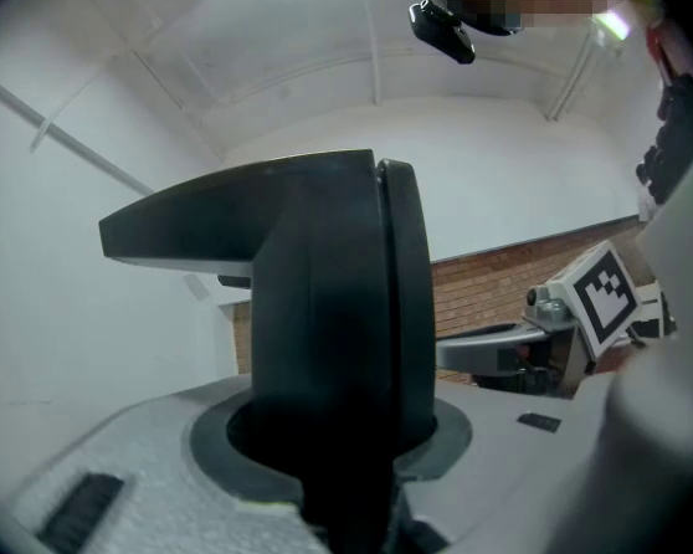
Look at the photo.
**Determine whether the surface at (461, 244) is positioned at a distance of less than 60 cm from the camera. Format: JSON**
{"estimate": false}

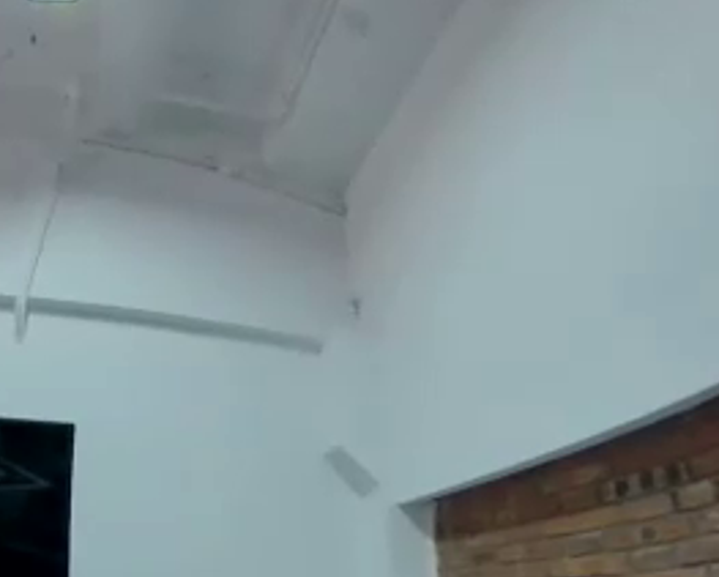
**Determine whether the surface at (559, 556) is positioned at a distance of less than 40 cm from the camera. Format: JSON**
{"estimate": false}

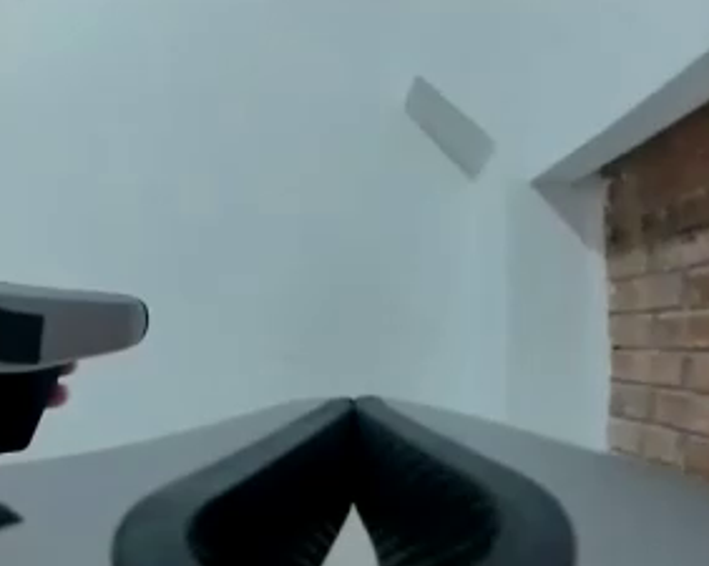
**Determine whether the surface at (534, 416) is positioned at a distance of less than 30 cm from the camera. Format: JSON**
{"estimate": false}

